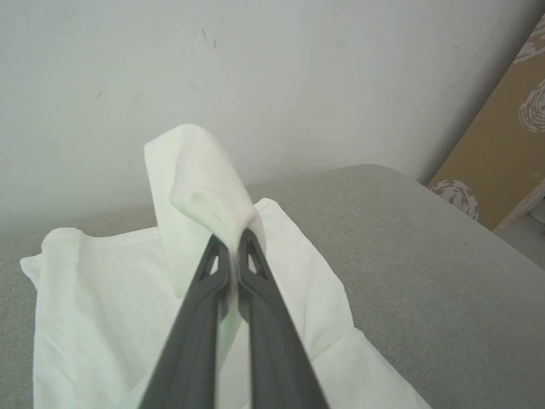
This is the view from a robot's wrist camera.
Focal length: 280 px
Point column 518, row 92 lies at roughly 820 millimeters from the camera.
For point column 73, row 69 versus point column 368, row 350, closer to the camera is point column 368, row 350.
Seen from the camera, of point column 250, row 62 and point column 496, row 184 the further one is point column 496, row 184.
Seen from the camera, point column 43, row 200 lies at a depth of 453 millimeters.
